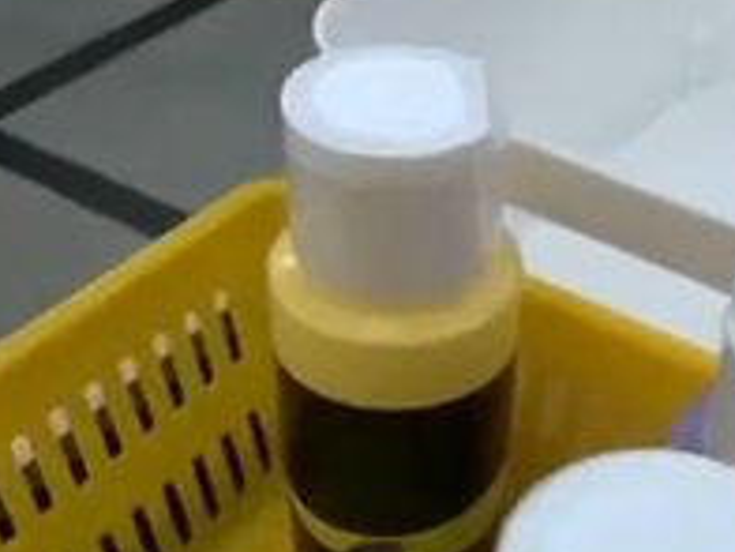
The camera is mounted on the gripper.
Question: Who is nearer to the camera, the surface at <31, 384> or the surface at <35, 13>?
Answer: The surface at <31, 384> sits closer.

Question: how far past the surface at <324, 118> is the surface at <99, 167>, depth-wise
Use millimetres.
Answer: 1772 millimeters.

Question: What's the distance from my viewpoint to the surface at <20, 238>? Use millimetres.
Answer: Estimated at 1779 millimeters.

Question: Range to the surface at <613, 317>? Use millimetres.
Answer: Around 176 millimeters.

Question: depth of the surface at <534, 302>
Use millimetres.
Answer: Roughly 182 millimeters from the viewpoint.

Question: Checking: how far is the surface at <31, 384> from the surface at <20, 238>? Use millimetres.
Answer: Roughly 1649 millimeters in a straight line.

